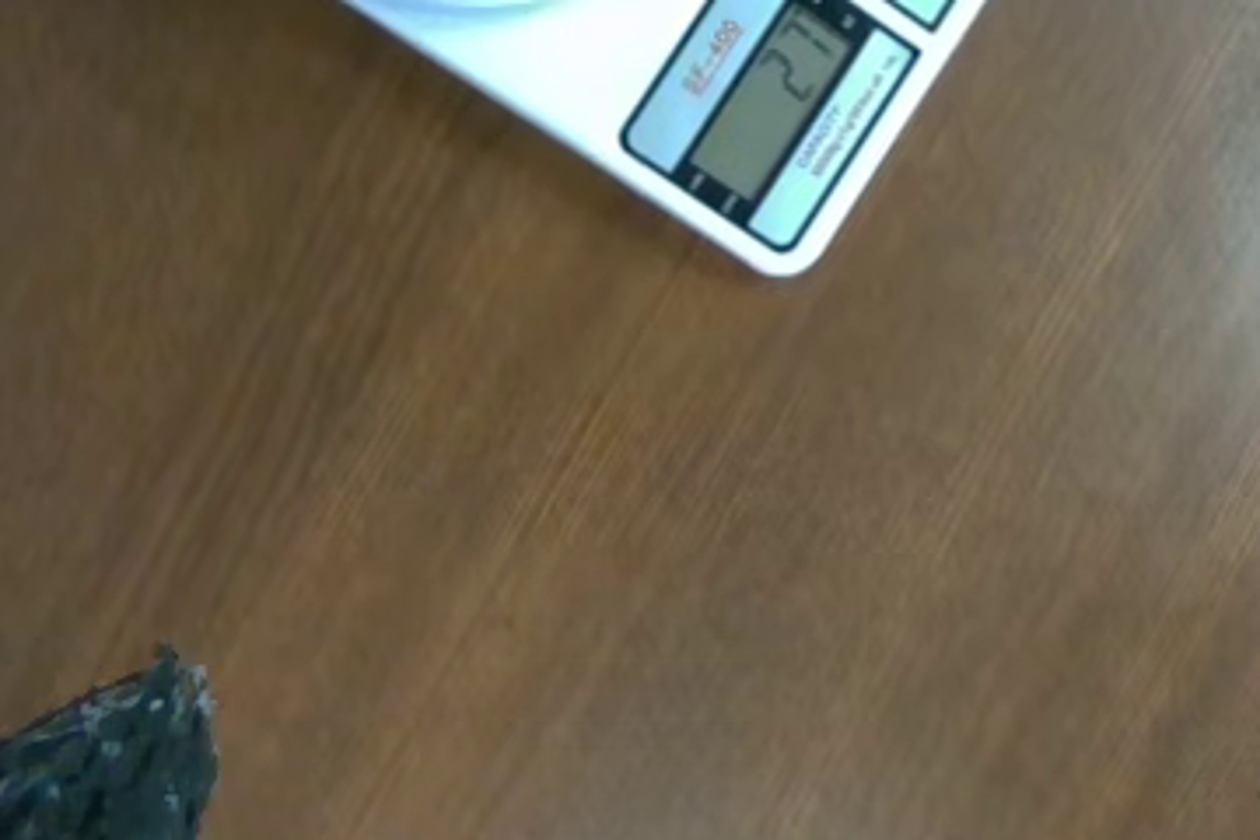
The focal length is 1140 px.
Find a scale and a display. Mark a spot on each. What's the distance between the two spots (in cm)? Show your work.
Scale: at (712, 8), depth: about 30.4 cm
Display: at (792, 75), depth: about 30.8 cm
Difference in the image plane: about 2.8 cm
Depth difference = 30.8 - 30.4 = 0.4 cm
Distance = sqrt(difference in the image plane^2 + depth difference^2) = sqrt(2.8^2 + 0.4^2) = 2.8 cm
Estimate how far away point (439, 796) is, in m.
0.315
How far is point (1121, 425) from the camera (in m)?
0.324
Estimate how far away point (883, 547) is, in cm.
32.1
